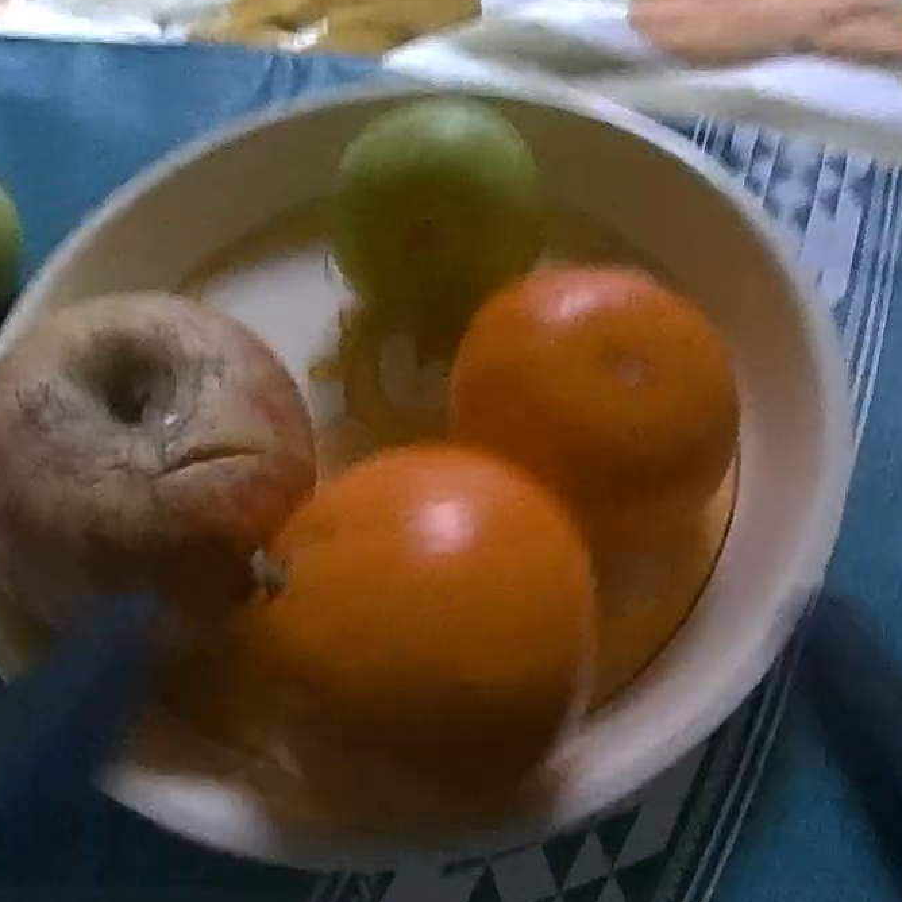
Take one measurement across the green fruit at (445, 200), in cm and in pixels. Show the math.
True size ≈ 5.4 cm
Opposite edges: (358, 297), (513, 126)
Size in pixels = √((513 − 358)² + (297 − 126)²) = 231 px
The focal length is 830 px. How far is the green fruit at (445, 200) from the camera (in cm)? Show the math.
Distance = focal length × true size ÷ size in pixels = 830 × 5.4 ÷ 231 = 19.4 cm
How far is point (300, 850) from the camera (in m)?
0.115
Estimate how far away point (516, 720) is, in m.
0.105
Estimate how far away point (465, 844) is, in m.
0.114
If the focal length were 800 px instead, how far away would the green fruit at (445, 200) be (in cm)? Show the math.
Distance = focal length × true size ÷ size in pixels = 800 × 5.4 ÷ 231 = 18.7 cm
